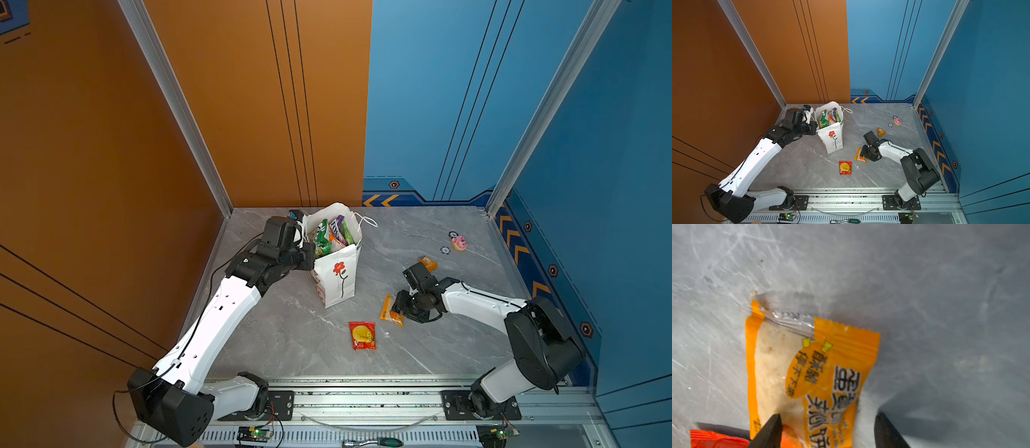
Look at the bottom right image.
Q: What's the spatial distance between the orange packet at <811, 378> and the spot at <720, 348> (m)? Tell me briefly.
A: Around 0.088 m, point to point.
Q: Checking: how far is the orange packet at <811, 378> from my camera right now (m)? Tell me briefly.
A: Roughly 0.080 m.
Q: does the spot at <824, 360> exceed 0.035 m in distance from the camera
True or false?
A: True.
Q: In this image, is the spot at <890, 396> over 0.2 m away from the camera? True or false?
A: False.
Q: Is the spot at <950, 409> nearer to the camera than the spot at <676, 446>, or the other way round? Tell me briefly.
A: Closer: the spot at <950, 409>
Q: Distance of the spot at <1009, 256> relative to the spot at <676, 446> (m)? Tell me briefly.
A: 0.349 m or so.
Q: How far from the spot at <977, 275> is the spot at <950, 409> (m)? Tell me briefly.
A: Roughly 0.058 m.
